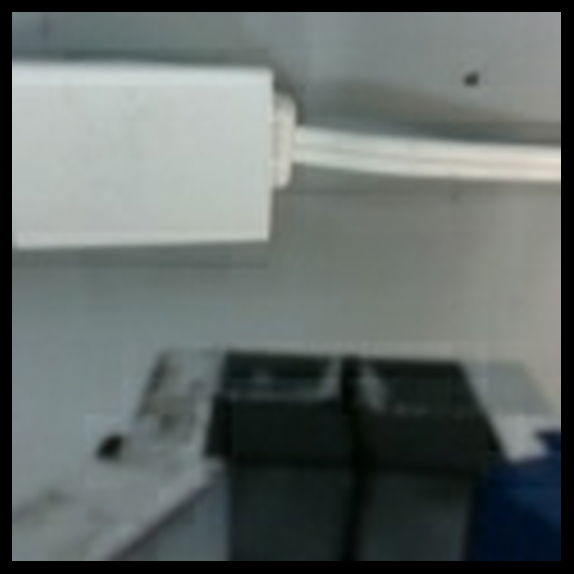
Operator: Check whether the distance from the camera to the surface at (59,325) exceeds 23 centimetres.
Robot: no
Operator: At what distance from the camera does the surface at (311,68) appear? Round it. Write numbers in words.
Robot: thirteen centimetres
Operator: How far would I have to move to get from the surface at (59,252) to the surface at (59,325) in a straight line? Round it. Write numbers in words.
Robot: two centimetres
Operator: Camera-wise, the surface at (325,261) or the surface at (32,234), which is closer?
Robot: the surface at (32,234)
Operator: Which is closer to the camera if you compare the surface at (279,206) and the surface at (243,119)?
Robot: the surface at (243,119)
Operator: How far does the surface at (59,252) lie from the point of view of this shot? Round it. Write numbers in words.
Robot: fifteen centimetres
